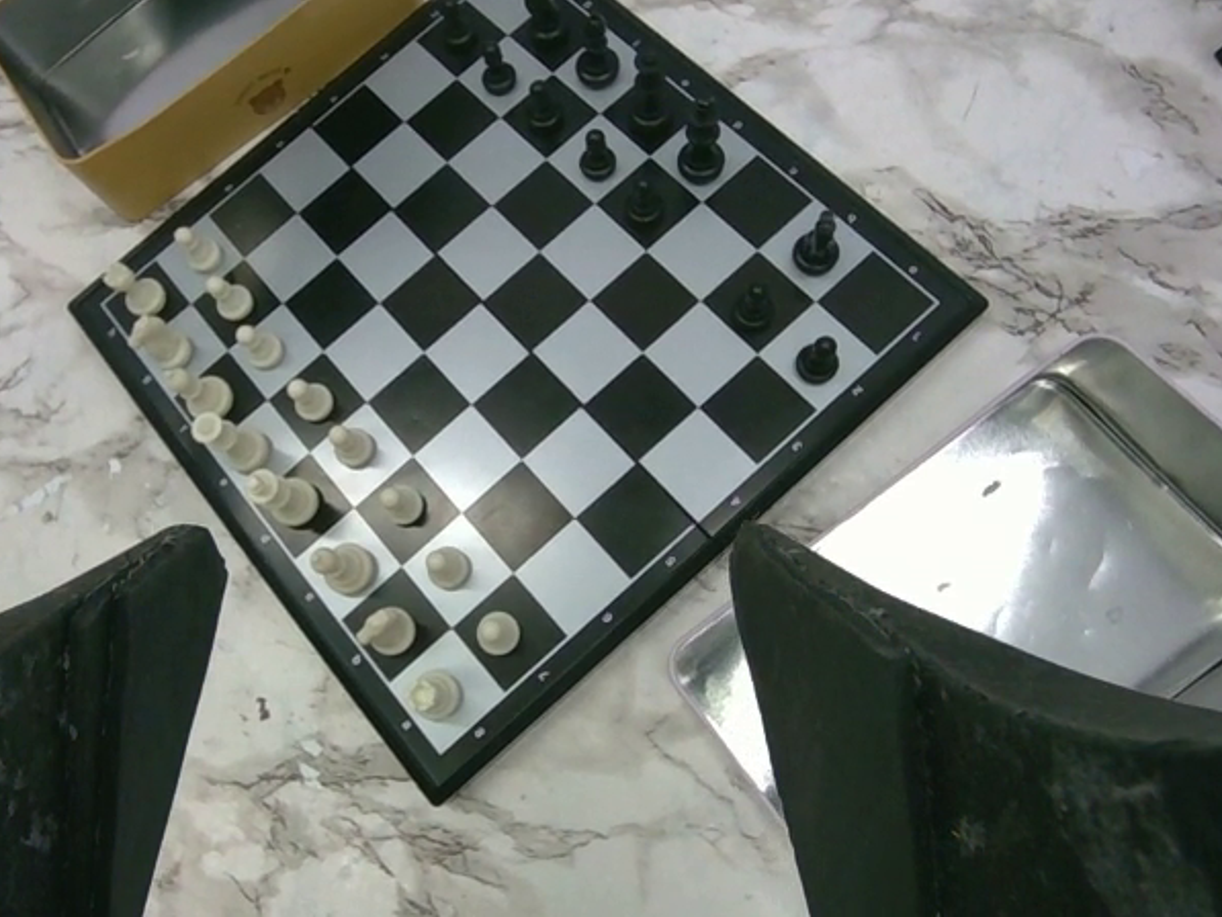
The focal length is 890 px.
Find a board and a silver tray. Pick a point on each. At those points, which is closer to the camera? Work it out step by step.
Board: pixel (518, 334), depth ≈ 36.8 cm
Silver tray: pixel (1092, 533), depth ≈ 32.2 cm
Comparison: 32.2 < 36.8
Closer: silver tray
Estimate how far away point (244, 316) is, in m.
0.393
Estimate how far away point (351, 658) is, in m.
0.344
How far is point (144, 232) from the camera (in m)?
0.436
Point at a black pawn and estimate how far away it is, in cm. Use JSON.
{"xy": [819, 363], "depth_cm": 33.3}
